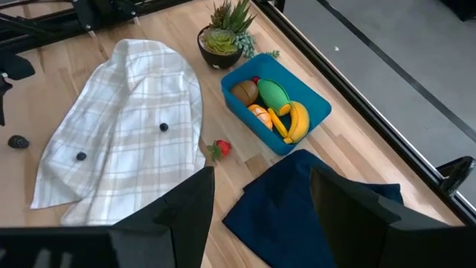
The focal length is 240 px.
Q1. After the yellow toy banana located at (298,120) and the small red toy strawberry located at (219,148) trade places, the yellow toy banana located at (298,120) ends up on which side of where it started in the image, left or right?
1) right
2) left
A1. 2

Q2. If the wrist camera rolled 180 degrees about its lens axis, on which side of the yellow toy banana located at (298,120) would the small red toy strawberry located at (219,148) appear, left or right?
1) left
2) right
A2. 2

